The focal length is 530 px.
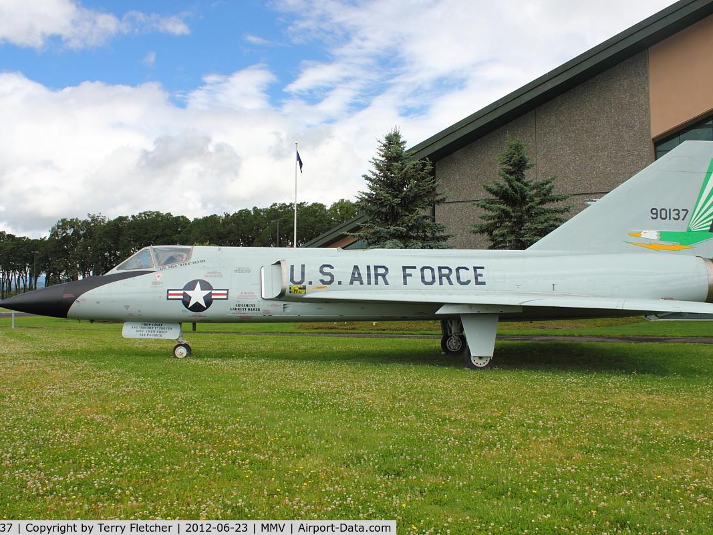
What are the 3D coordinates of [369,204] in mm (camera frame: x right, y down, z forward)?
(597, -2895, 24384)

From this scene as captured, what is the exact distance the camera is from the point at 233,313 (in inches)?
510

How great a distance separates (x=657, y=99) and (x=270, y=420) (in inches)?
1146

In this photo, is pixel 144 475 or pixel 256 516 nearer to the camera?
pixel 256 516

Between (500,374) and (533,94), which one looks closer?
(500,374)

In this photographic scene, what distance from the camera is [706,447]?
5.76m

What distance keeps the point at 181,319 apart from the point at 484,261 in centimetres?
758

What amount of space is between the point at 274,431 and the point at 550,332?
18.6m

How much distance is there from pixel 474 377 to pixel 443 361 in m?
2.93

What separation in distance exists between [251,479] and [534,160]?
92.2 feet

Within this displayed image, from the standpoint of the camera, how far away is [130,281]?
12.8 metres

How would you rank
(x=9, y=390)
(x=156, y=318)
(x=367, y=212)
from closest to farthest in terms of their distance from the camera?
1. (x=9, y=390)
2. (x=156, y=318)
3. (x=367, y=212)

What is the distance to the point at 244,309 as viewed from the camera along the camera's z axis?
12.9 m

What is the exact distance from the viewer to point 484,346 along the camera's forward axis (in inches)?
466

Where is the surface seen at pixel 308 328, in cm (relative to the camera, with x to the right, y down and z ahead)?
(-236, 301, 2596)

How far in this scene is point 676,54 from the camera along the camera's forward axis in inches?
1066

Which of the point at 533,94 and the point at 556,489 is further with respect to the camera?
the point at 533,94

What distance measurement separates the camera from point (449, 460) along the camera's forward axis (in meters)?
5.27

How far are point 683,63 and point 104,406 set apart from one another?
31.1 m

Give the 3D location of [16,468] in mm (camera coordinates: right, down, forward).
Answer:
(-3132, 1851, 4903)

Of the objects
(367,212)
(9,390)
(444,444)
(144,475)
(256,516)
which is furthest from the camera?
(367,212)

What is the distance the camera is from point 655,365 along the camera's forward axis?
12.5 m

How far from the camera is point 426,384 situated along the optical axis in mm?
9496
